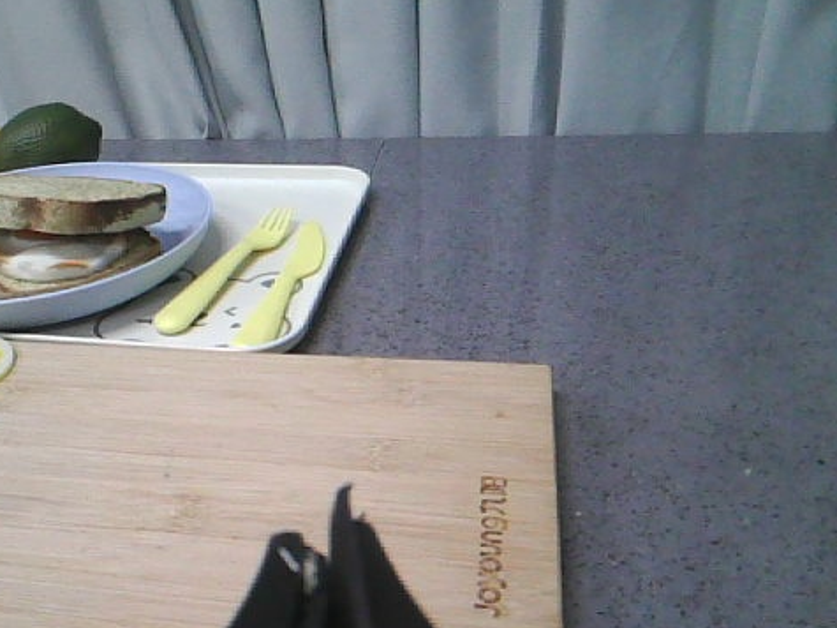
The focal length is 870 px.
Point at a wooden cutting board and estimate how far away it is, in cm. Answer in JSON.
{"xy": [157, 482], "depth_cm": 36.0}
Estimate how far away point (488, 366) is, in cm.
41.2
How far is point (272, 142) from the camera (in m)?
0.76
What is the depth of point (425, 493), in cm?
34.1
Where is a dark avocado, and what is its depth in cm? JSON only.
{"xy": [44, 136], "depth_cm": 64.1}
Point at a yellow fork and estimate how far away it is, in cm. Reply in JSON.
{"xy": [221, 272], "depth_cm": 53.0}
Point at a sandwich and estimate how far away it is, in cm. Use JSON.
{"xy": [34, 249], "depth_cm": 50.1}
